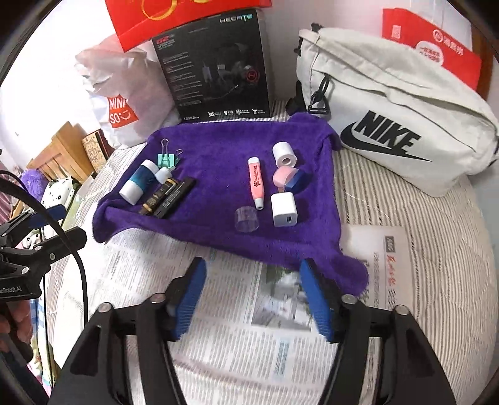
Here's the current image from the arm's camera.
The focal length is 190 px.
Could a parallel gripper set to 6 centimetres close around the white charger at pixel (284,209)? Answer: yes
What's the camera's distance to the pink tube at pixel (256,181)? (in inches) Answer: 9.7 inches or so.
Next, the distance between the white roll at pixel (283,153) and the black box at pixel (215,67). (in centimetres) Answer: That's roughly 22.4 centimetres.
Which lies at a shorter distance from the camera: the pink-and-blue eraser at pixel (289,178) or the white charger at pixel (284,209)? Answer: Pretty sure it's the white charger.
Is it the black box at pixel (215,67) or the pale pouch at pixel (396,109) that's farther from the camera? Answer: The black box.
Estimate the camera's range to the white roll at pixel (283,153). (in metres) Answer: Somewhere near 0.248 metres.
